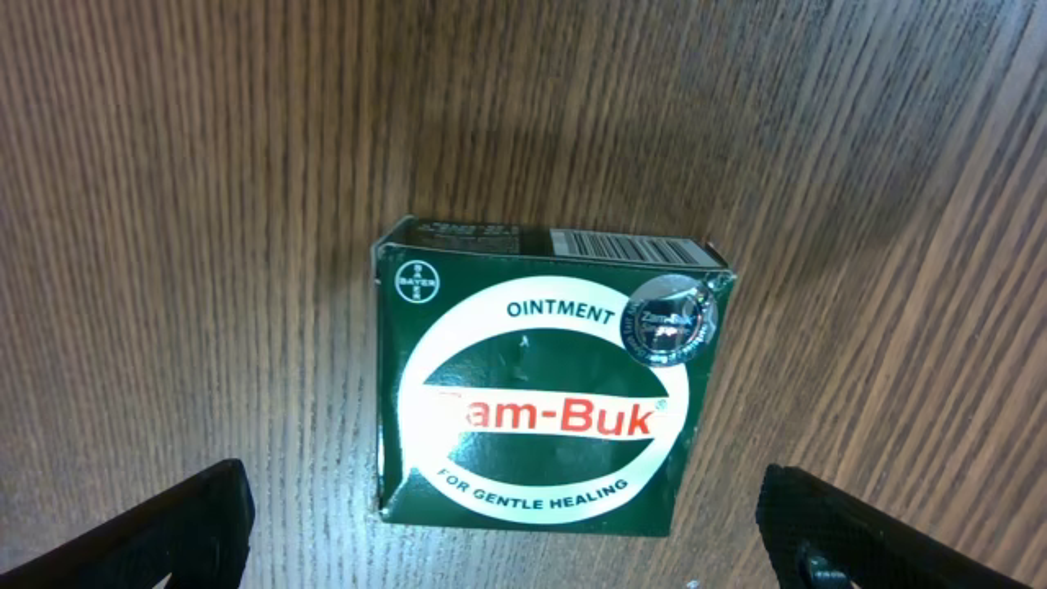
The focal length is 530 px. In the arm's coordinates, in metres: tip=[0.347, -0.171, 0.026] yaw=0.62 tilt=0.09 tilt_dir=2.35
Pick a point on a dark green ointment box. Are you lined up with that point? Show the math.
Dark green ointment box: pixel (550, 324)
Going straight down, the gripper lands at: (518, 449)
Offset right in the image ≈ 0.005 m
Offset up in the image ≈ 0.027 m
Image right, in the arm's axes = (cos(yaw), sin(yaw)) = (cos(0.62), sin(0.62)) = (0.814, 0.581)
Image up, in the arm's axes = (-sin(yaw), cos(yaw)) = (-0.581, 0.814)
Move = offset right × image right + offset up × image up = 0.005 × (0.814, 0.581) + 0.027 × (-0.581, 0.814) = (-0.012, 0.025) m
Target = tip + move = (0.347, -0.171) + (-0.012, 0.025) = (0.335, -0.146) m
Length of the move = √((-0.012)² + 0.025²) = 0.028 m
Lined up (within 0.02 m)? 0.028 ≥ 0.02, so no
